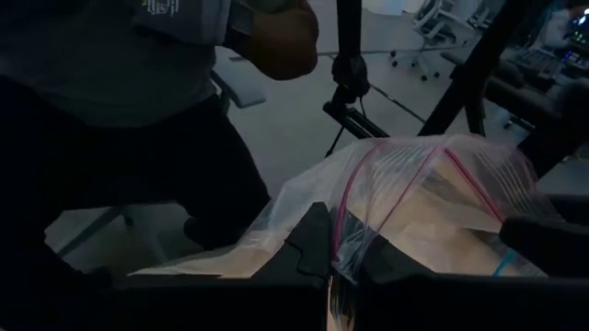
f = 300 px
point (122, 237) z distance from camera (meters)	1.1
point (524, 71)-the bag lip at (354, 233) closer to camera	bag lip at (354, 233)
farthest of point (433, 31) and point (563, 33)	point (433, 31)
